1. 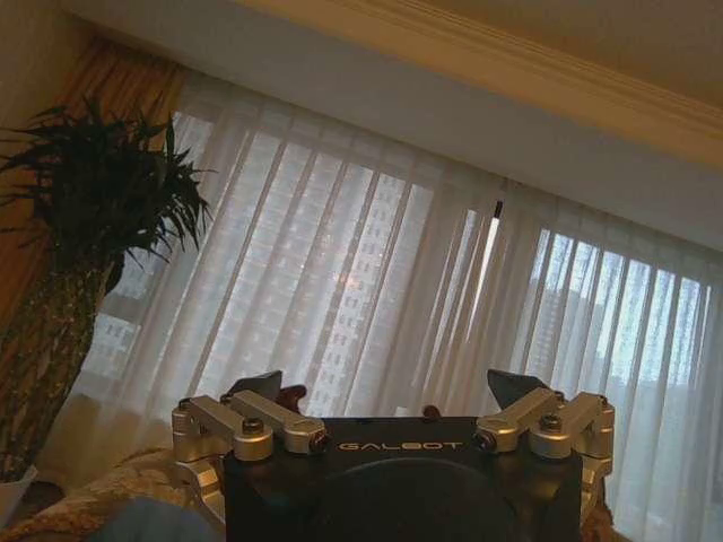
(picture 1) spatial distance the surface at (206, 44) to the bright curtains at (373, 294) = 4.9 feet
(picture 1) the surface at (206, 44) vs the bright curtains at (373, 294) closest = The surface at (206, 44)
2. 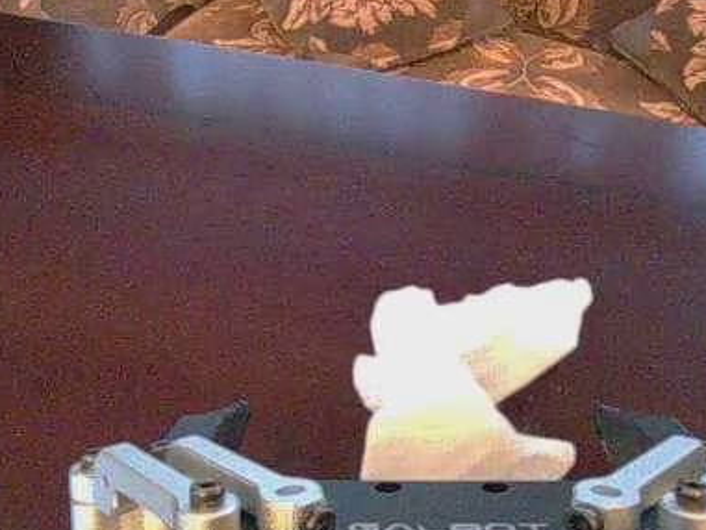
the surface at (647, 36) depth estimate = 3.6 feet
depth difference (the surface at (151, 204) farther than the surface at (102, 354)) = 0.2 feet
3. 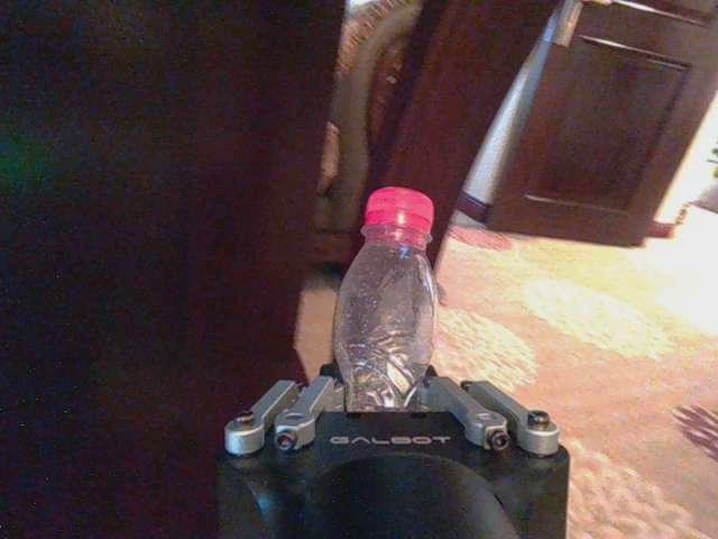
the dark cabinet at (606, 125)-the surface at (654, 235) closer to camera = The dark cabinet at (606, 125)
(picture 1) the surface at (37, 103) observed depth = 7.1 feet
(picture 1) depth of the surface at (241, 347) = 7.7 feet
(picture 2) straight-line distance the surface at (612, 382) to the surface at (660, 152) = 0.5 feet
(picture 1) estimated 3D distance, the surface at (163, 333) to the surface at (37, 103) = 4.2 feet
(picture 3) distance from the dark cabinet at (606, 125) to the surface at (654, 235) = 3.0 feet
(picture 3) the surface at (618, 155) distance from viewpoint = 6.1 feet
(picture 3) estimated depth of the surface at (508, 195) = 6.0 feet
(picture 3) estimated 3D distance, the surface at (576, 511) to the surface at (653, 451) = 0.9 feet
